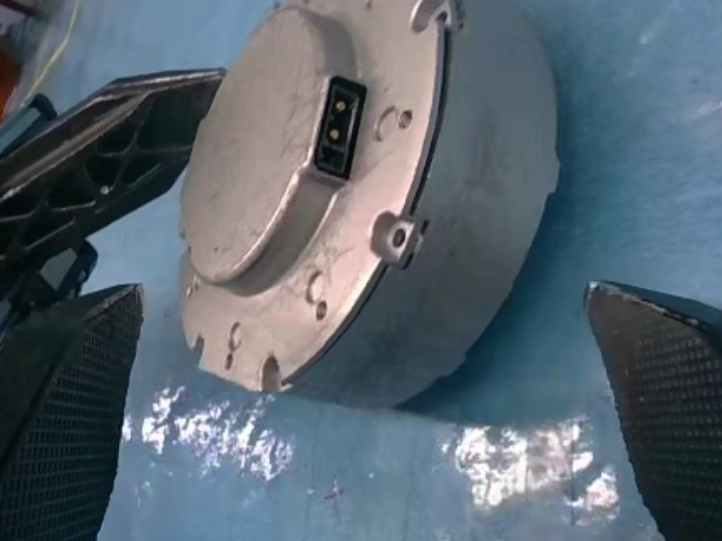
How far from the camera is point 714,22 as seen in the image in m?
0.12

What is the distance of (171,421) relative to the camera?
235 millimetres

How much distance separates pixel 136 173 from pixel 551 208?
0.311 feet

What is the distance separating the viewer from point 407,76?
0.11 metres

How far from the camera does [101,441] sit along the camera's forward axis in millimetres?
84

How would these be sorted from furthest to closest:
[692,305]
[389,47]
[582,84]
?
[582,84], [389,47], [692,305]

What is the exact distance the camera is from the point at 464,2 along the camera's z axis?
0.360ft

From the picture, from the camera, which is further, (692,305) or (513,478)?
(513,478)

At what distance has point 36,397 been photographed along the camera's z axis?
66 millimetres

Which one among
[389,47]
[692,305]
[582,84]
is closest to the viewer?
[692,305]

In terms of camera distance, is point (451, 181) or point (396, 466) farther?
point (396, 466)

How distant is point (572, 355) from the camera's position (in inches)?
4.69

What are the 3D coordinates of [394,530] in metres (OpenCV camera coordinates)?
(0.007, 0.054, 0.143)

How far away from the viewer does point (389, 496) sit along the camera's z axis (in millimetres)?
146

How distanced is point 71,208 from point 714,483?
14.0cm

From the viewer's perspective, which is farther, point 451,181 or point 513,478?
point 513,478

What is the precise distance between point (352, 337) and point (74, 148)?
87 millimetres

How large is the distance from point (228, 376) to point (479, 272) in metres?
0.05

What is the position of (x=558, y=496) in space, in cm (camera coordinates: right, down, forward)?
(3.2, 3.7, 11.6)

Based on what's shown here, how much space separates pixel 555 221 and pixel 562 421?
3.6cm

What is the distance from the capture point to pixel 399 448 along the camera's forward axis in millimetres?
147

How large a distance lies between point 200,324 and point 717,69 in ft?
0.36

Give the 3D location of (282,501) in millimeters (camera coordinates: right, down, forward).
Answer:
(-21, 60, 176)
